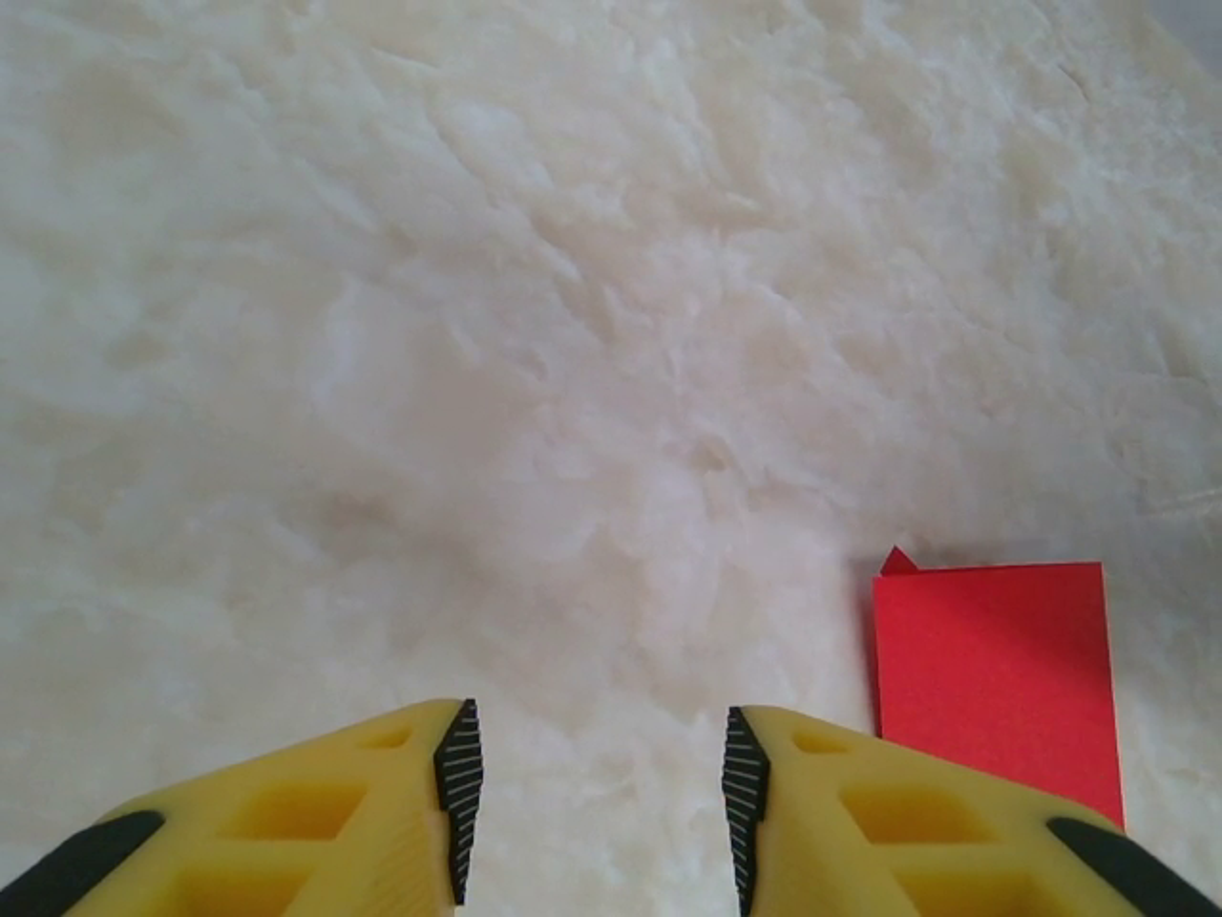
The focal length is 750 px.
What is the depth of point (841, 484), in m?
0.277
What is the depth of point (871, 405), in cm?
29.3
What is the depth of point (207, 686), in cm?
18.0
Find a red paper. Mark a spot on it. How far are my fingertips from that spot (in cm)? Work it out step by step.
Where the fingertips would meet: pixel (604, 739), depth: about 9.4 cm
Red paper: pixel (995, 663), depth: about 25.4 cm
Forward = object depth - fingertip depth = 25.4 - 9.4 = 16.0 cm
Right of the fingertips: about 13.5 cm
Down from the fingertips: about 3.3 cm
Straight-line distance = sqrt(forward^2 + right^2 + down^2) = sqrt(16.0^2 + 13.5^2 + 3.3^2) = 21.2 cm
